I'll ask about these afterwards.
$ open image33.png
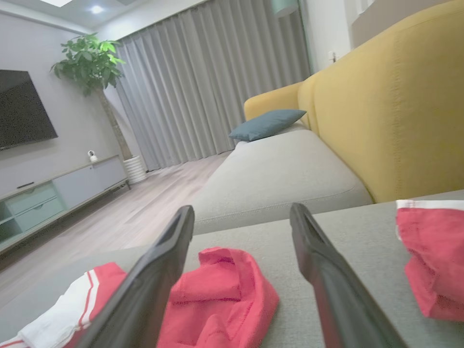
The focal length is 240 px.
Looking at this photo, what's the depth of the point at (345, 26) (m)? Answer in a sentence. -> The camera is 1.6 m from the point at (345, 26).
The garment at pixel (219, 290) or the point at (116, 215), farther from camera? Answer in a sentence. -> I think the point at (116, 215).
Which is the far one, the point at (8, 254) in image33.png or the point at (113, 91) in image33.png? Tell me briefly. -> The point at (113, 91) in image33.png.
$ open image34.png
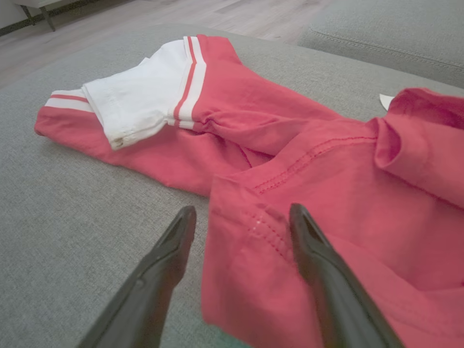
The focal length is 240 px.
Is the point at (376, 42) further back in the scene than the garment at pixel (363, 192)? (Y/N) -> Y
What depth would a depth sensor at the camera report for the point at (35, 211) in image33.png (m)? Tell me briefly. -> Roughly 2.0 m from the viewpoint.
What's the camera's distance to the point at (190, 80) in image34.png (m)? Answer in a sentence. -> The camera is 0.2 m from the point at (190, 80) in image34.png.
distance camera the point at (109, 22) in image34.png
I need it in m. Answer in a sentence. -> The depth is 1.6 m.
